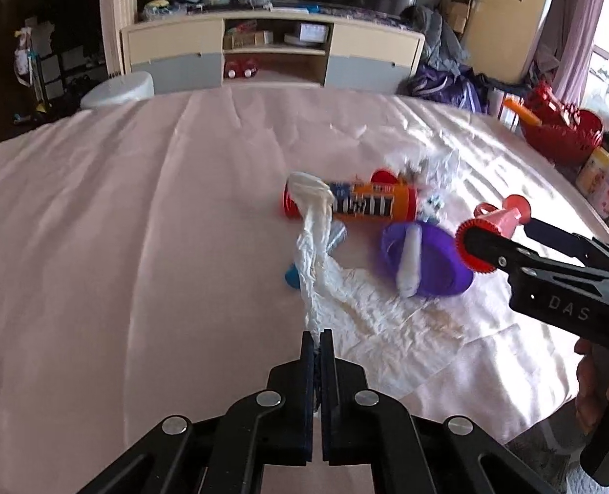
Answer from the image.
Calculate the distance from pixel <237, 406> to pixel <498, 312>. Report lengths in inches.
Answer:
I get 8 inches.
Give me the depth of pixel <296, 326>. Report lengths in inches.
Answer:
The depth is 7 inches.
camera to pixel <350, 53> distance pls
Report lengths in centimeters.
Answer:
Roughly 126 centimeters.
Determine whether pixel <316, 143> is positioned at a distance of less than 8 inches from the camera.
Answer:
No
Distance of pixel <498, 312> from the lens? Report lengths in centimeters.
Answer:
It's roughly 20 centimeters from the lens.
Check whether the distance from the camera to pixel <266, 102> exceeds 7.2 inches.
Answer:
Yes
